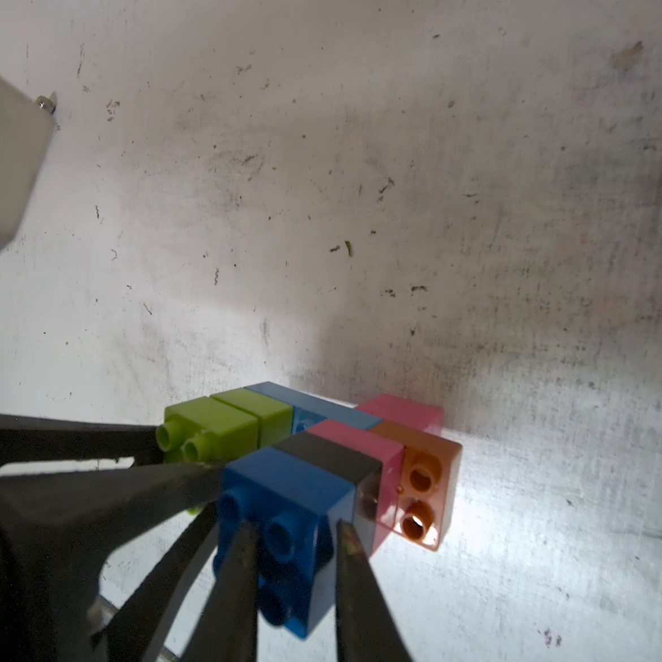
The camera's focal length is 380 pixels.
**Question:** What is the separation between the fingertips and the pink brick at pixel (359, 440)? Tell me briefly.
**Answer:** approx 0.047 metres

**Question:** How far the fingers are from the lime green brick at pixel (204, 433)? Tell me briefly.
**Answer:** Estimated at 0.063 metres.

